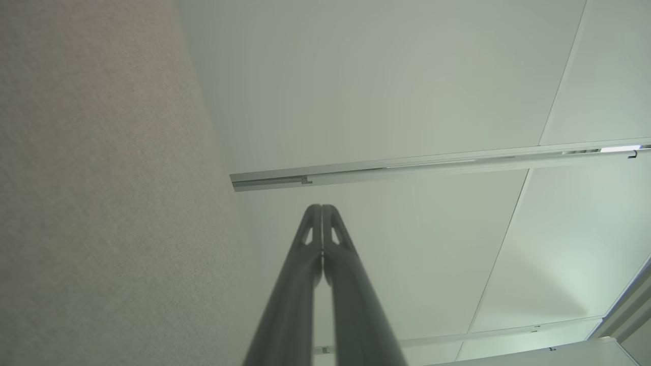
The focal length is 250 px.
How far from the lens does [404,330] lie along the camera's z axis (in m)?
1.29

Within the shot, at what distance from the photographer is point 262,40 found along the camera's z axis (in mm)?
613

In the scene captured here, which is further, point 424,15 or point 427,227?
point 427,227

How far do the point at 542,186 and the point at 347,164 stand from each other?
748mm

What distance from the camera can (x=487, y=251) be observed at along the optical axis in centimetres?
104.8

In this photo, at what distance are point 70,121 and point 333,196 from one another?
739 millimetres

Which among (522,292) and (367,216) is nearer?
(367,216)

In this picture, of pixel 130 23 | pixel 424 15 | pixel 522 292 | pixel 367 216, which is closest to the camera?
pixel 130 23

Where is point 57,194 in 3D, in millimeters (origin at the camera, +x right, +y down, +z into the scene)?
(-157, 0, 139)

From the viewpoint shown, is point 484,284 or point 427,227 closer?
point 427,227

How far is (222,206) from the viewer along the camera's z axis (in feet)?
1.25

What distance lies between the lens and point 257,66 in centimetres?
64.1

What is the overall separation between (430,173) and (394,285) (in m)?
0.55

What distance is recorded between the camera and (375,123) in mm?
744

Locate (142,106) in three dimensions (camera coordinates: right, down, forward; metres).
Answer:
(-0.168, -0.082, 0.224)

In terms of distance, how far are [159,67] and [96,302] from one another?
0.775 feet

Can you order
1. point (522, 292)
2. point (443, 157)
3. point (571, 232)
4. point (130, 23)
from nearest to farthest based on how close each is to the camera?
1. point (130, 23)
2. point (443, 157)
3. point (571, 232)
4. point (522, 292)

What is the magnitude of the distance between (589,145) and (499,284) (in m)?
0.69

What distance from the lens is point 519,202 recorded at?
3.059 ft

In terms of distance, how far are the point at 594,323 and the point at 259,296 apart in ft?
6.75

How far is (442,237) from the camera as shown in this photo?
0.99 meters

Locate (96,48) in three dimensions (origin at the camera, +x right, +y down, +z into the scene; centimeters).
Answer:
(-17.3, -11.1, 17.8)

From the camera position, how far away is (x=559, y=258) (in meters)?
1.11
